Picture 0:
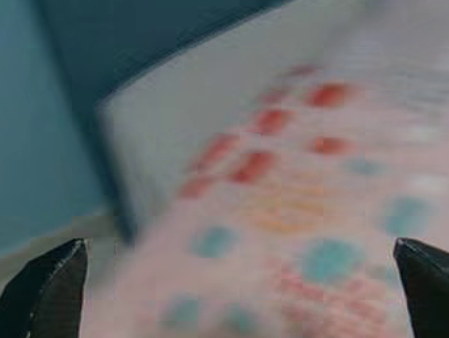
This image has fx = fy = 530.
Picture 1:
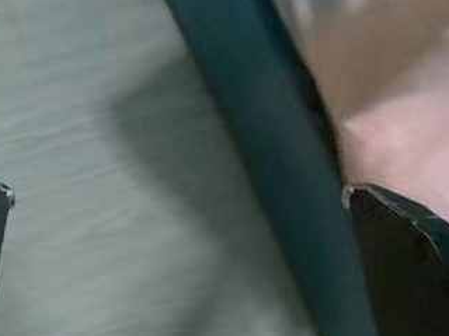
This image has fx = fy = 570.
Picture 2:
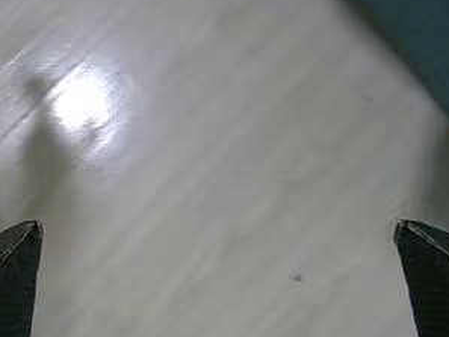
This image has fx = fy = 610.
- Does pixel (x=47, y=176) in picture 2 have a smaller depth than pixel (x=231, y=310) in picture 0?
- No
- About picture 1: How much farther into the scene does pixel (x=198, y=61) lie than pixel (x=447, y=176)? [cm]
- 57 centimeters
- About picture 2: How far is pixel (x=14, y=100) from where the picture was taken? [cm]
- 62 centimeters
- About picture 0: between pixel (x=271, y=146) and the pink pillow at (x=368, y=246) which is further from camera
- Pixel (x=271, y=146)
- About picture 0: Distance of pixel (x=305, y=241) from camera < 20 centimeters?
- No
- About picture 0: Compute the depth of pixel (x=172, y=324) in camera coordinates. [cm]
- 30 centimeters
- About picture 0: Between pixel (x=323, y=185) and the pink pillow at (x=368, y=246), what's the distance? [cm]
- 6 centimeters
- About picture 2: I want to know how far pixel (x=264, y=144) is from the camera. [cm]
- 71 centimeters
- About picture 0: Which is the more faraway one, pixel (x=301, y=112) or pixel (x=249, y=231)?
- Pixel (x=301, y=112)
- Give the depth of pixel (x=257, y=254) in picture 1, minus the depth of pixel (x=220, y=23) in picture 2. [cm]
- 19 centimeters
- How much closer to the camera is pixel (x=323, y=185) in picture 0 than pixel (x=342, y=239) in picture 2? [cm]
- 42 centimeters
